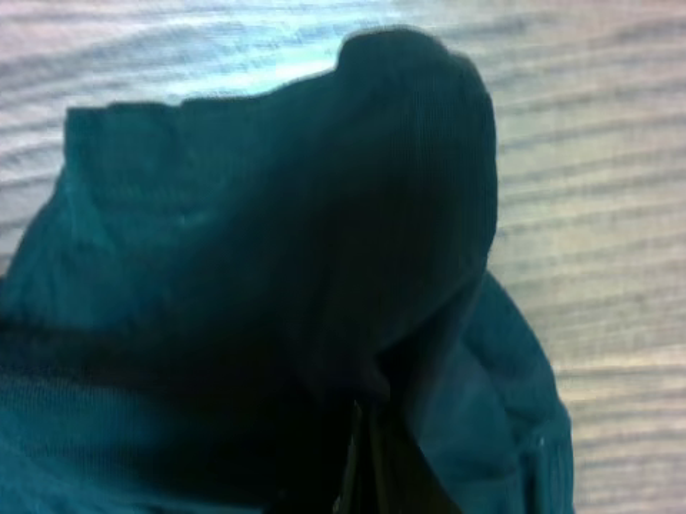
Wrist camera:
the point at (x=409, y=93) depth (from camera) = 0.142 m
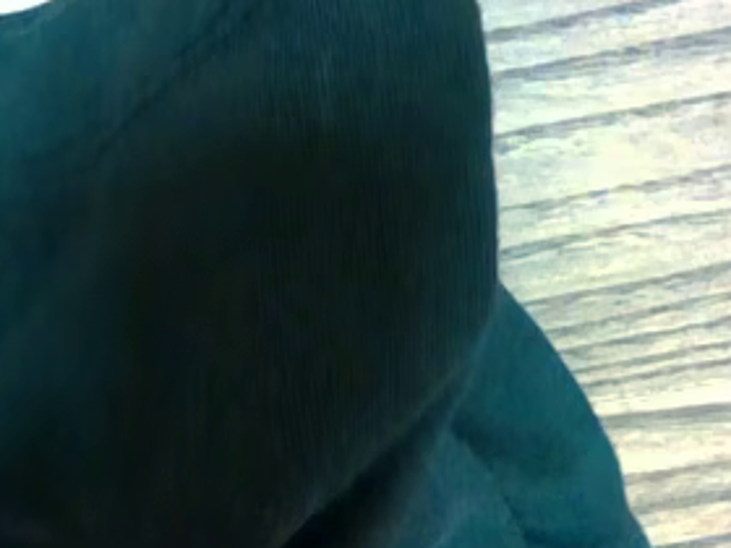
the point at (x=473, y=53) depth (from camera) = 0.145 m
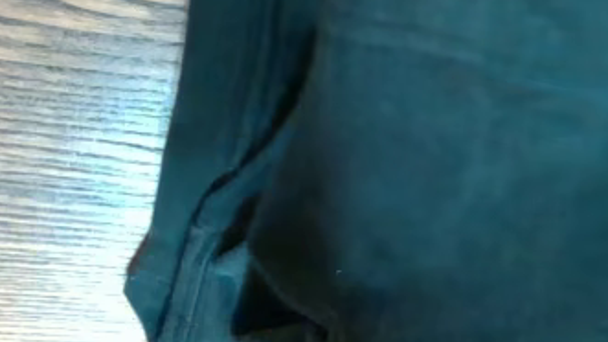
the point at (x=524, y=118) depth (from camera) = 0.165 m
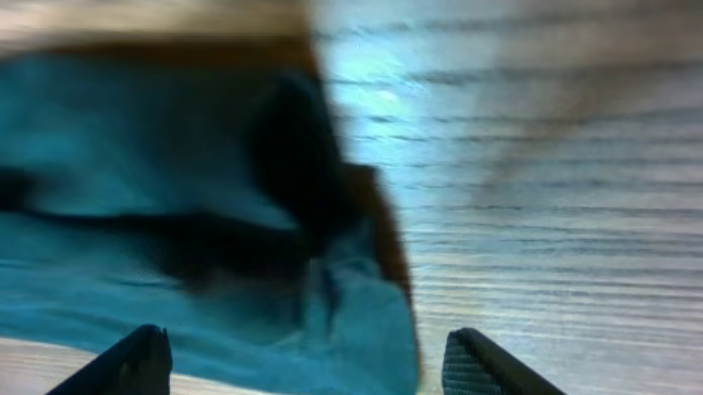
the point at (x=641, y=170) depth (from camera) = 0.086 m
